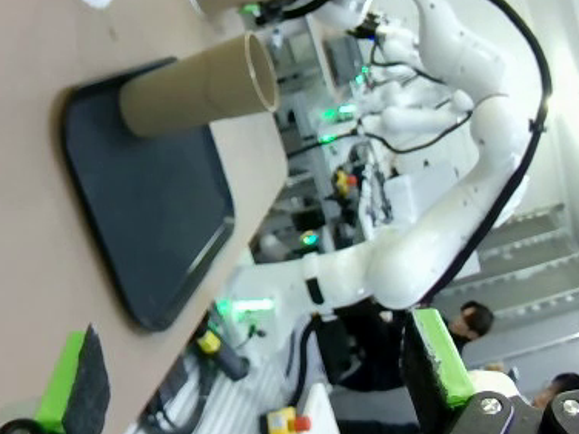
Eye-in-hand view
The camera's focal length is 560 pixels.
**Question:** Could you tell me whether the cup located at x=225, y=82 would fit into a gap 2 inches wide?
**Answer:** no

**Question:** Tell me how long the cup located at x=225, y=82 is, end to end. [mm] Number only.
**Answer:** 172

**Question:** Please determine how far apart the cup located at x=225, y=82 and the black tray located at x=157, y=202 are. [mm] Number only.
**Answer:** 170

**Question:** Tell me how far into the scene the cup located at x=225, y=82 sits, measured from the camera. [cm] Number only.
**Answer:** 56

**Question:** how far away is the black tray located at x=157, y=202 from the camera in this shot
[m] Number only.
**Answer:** 0.64

